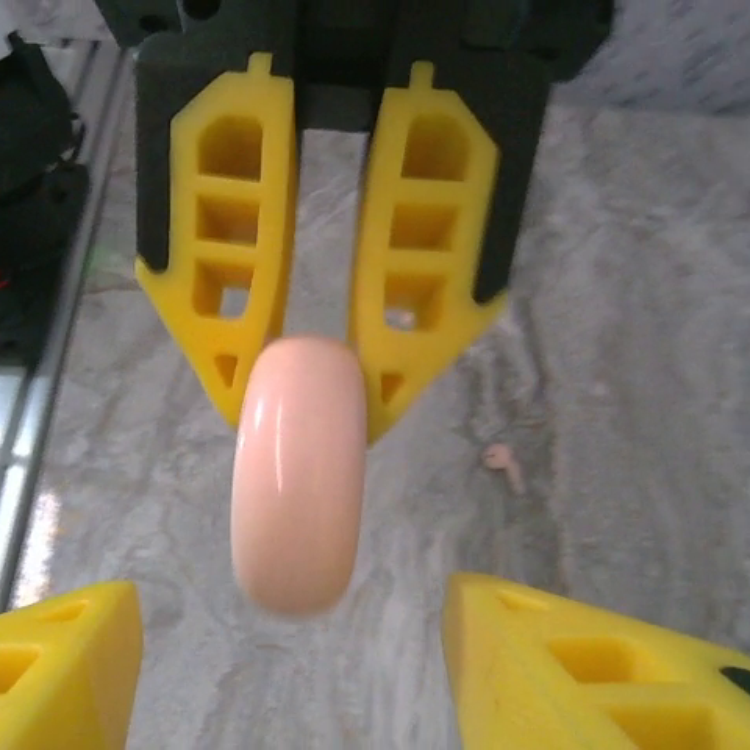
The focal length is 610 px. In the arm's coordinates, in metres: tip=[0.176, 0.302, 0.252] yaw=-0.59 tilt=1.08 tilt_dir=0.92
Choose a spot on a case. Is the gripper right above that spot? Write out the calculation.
Case: at (299, 477)
Going straight down, the gripper lands at: (291, 606)
Gap right in the picture ≈ -0.001 m
Gap up in the picture ≈ 0.012 m
Picture right, in the arm's axes = (cos(yaw), sin(yaw)) = (cos(-0.59), sin(-0.59)) = (0.831, -0.556)
Picture up, in the arm's axes = (-sin(yaw), cos(yaw)) = (0.556, 0.831)
Move = gap right × picture right + gap up × picture up = -0.001 × (0.831, -0.556) + 0.012 × (0.556, 0.831) = (0.006, 0.011) m
New position = tip + move = (0.176, 0.302) + (0.006, 0.011) = (0.182, 0.313) m
Length of the move = √(0.006² + 0.011²) = 0.013 m
Lined up (within 0.02 m)? 0.013 < 0.02, so yes
